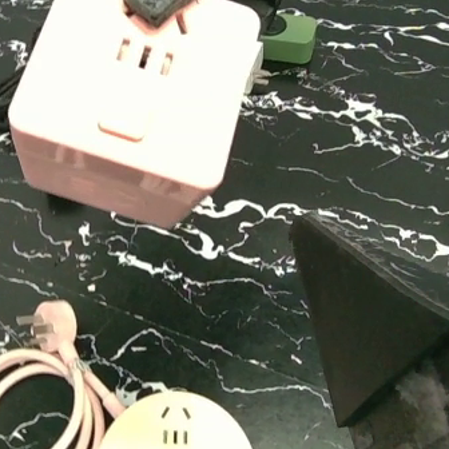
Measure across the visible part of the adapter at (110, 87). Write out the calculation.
Physical size ≈ 5.7 cm
Edges: (29, 60), (234, 128)
Size in the image = √((234 − 29)² + (128 − 60)²) = 216 px
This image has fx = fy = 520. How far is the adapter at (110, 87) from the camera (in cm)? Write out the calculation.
Depth = focal length × physical size / size in the image = 520 × 5.7 / 216 = 13.7 cm
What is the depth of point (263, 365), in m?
0.369
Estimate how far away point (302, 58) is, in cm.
55.2
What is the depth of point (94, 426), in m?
0.354
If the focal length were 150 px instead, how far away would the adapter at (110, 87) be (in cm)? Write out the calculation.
Depth = focal length × physical size / size in the image = 150 × 5.7 / 216 = 4.0 cm
